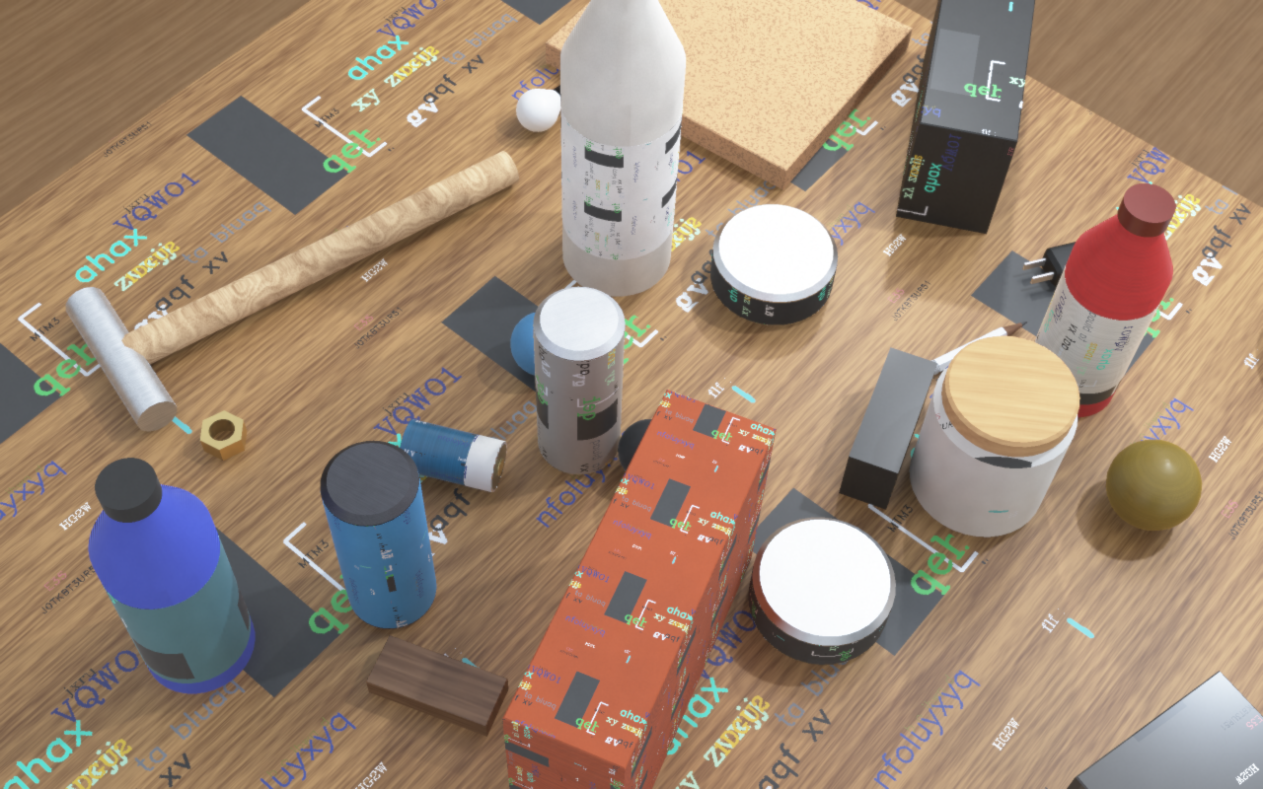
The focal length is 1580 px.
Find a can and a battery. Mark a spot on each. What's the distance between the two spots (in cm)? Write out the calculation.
Can: at (821, 591), depth ≈ 92.6 cm
Battery: at (455, 455), depth ≈ 97.6 cm
Difference in the image plane ≈ 23.4 cm
Depth difference = 97.6 - 92.6 = 5.0 cm
Straight-line distance = √(difference in the image plane² + depth difference²) = √(23.4² + 5.0²) = 23.9 cm
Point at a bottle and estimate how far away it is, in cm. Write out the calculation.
Location: (169, 579)
Opposite edges: (109, 597), (224, 550)
Span in the image = √((224 - 109)² + (597 - 550)²) = 124 px
Real span ≈ 6.2 cm
Distance from the camera = focal length × real span / span in the image = 1580 × 6.2 / 124 = 79.0 cm
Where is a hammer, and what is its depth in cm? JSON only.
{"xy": [261, 288], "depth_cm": 105.3}
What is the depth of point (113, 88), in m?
2.44
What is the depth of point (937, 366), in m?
1.05
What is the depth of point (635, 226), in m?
1.03
